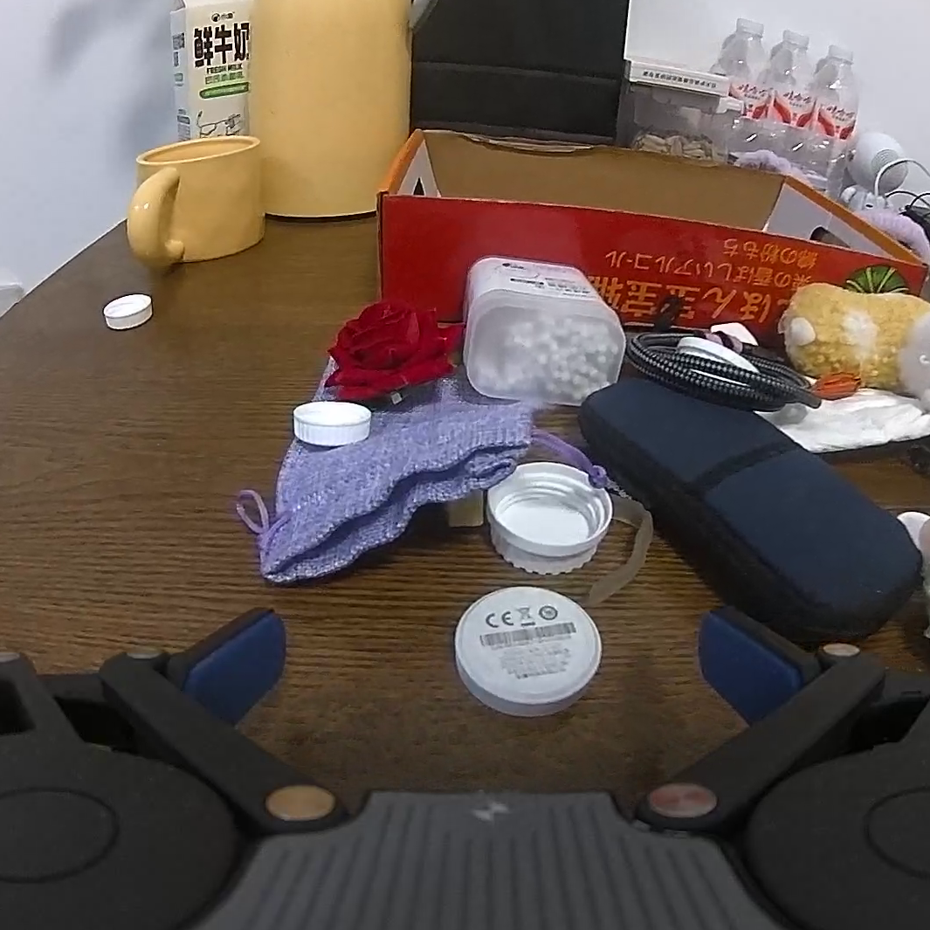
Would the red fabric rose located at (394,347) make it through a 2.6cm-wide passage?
no
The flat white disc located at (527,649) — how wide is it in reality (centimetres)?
approx. 4.1cm
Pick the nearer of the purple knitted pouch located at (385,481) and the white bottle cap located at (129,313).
the purple knitted pouch
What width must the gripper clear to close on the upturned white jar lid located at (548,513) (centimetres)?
approx. 4.1cm
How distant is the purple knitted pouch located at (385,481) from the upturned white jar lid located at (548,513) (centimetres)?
approx. 5.6cm
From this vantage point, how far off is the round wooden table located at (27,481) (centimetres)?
approx. 22.3cm
